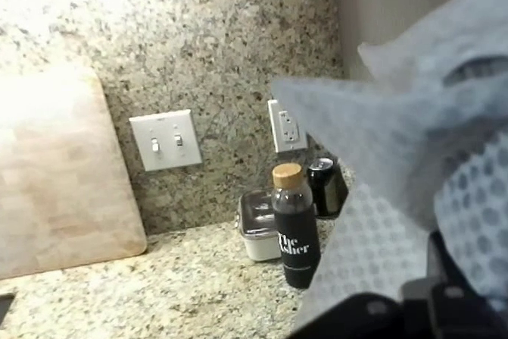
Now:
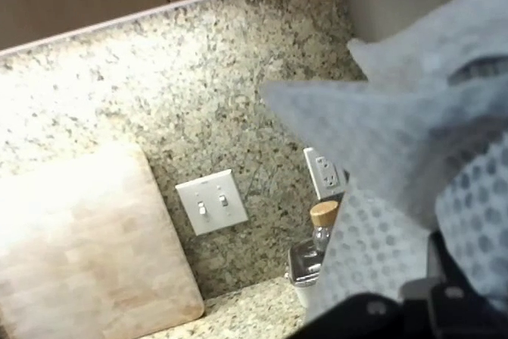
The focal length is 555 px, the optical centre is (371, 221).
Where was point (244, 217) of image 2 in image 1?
[197, 159]
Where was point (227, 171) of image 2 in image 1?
[186, 111]
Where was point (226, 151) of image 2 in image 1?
[188, 90]
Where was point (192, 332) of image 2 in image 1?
[133, 268]
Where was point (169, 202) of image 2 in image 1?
[121, 134]
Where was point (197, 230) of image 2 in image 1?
[147, 166]
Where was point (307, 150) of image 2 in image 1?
[271, 102]
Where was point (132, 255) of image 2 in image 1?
[75, 183]
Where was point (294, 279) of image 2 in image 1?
[243, 230]
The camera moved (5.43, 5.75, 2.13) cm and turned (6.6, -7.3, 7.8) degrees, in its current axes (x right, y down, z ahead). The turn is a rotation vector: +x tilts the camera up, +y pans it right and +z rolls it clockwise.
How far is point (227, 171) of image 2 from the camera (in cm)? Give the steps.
Match in image 1: (186, 111)
Lens distortion: small
Without the rotation = (186, 111) rotated by (-6.6, 7.3, -7.8) degrees = (255, 199)
Shift in x = 255 - 227 = 28 px
Pixels from centre = 255 - 371 = -116 px
Depth = (focal length × move right - pixels from centre × move ahead) / shift = (555 × 5.43 - (-116) × 2.13) / 28 = (3013.65 - (-247.08)) / 28 = 3260.73 / 28 = 116.5 cm
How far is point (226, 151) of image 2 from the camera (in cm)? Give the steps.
Match in image 1: (188, 90)
Lens distortion: small
Without the rotation = (188, 90) rotated by (-6.6, 7.3, -7.8) degrees = (255, 179)
Shift in x = 255 - 226 = 29 px
Pixels from centre = 255 - 371 = -116 px
Depth = (focal length × move right - pixels from centre × move ahead) / shift = (555 × 5.43 - (-116) × 2.13) / 29 = (3013.65 - (-247.08)) / 29 = 3260.73 / 29 = 112.4 cm
